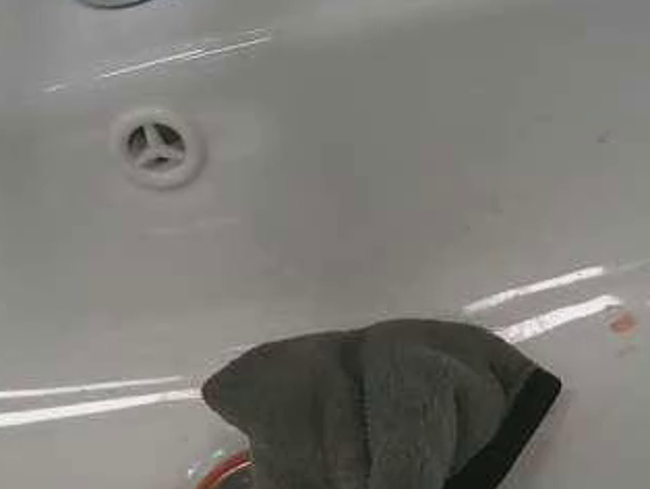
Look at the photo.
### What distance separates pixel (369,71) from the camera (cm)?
I'd estimate 24.6cm.

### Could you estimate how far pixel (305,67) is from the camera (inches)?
9.8in.

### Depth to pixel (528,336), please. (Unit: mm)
The camera is 268mm from pixel (528,336).

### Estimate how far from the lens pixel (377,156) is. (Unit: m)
Estimated at 0.259m.

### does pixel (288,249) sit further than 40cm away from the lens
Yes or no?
No.

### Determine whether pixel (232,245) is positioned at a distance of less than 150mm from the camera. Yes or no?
No.

